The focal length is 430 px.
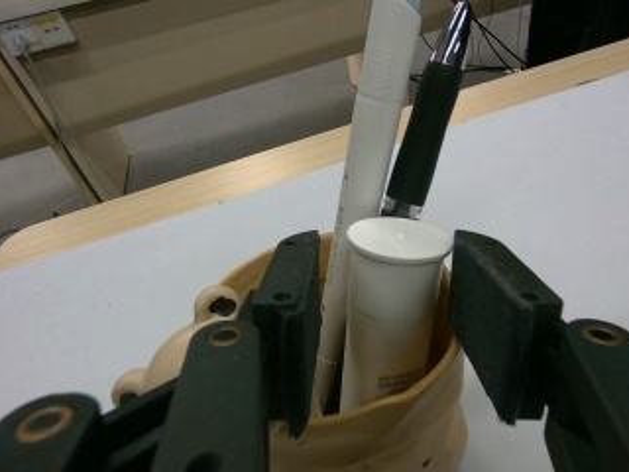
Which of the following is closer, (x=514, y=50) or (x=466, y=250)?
(x=466, y=250)

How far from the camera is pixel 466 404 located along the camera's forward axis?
0.167 meters

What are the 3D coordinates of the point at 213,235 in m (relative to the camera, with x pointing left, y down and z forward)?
(0.067, -0.001, 0.295)

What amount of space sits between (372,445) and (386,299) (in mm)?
40

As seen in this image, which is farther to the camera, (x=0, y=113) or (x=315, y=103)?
(x=315, y=103)

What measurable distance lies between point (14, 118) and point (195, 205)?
137.1 cm

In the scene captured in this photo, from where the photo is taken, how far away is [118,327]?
0.248 m

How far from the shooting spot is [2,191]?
6.958 ft

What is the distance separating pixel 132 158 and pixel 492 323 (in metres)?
2.217

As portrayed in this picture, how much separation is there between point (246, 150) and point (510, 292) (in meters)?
1.893

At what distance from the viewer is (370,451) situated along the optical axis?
0.104m

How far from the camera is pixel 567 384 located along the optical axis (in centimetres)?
6.1

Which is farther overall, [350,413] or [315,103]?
[315,103]

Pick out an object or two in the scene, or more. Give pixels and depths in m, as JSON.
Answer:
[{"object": "short white tube", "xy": [394, 303], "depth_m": 0.090}, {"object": "tan wooden pen holder", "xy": [368, 433], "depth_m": 0.100}, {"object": "long white pen", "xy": [374, 138], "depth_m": 0.114}, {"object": "black pen", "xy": [427, 118], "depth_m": 0.114}]

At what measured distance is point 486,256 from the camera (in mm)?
83

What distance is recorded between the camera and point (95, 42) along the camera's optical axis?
1.348m

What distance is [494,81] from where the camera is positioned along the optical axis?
16.85 inches

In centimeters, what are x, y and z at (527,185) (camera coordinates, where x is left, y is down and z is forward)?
(-13.6, -3.2, 26.0)
